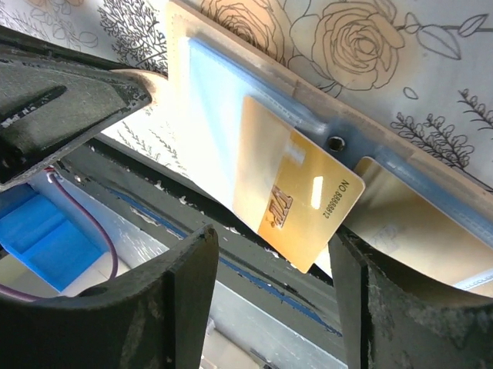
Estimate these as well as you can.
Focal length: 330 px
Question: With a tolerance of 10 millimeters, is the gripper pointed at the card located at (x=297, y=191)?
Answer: Nope

